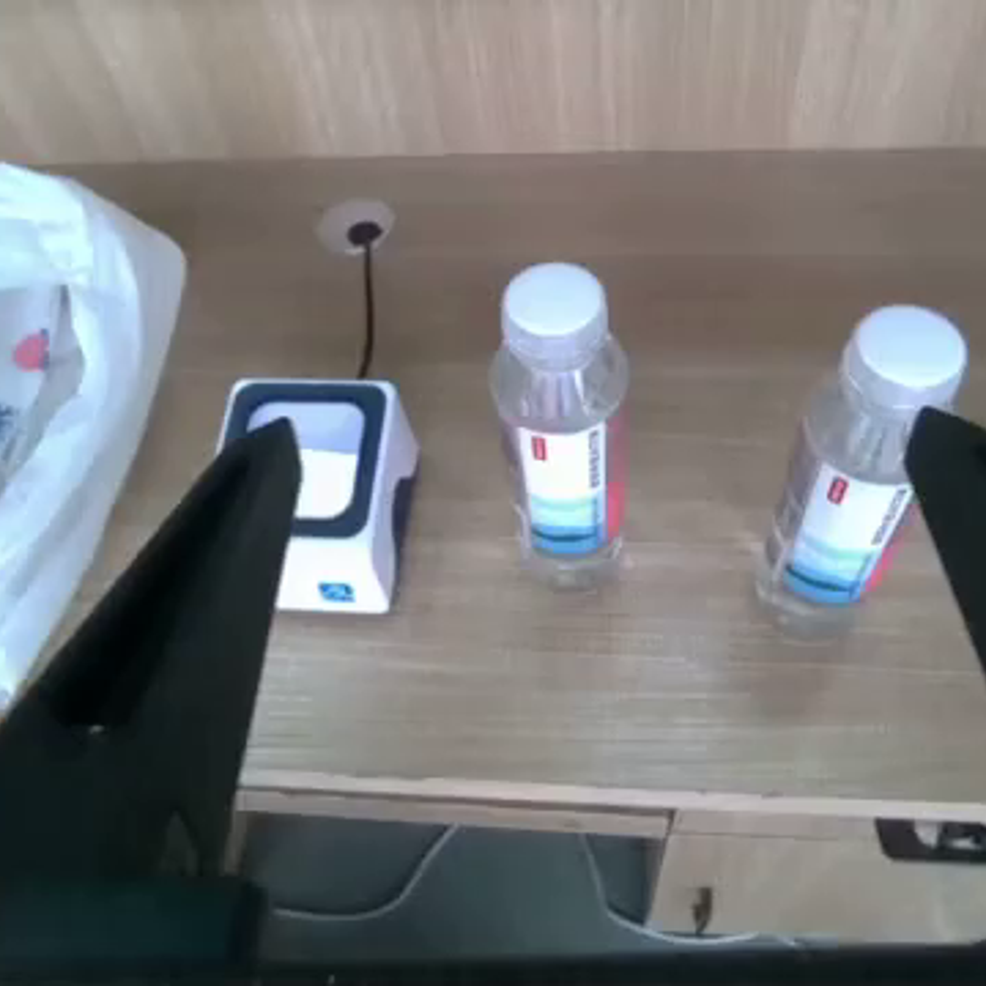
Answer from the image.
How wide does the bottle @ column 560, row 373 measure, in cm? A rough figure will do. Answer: 5 centimeters
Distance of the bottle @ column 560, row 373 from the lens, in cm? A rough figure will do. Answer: 36 centimeters
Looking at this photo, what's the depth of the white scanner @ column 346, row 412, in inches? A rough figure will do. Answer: 19 inches
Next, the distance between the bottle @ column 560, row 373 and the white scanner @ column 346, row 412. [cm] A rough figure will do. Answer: 17 centimeters
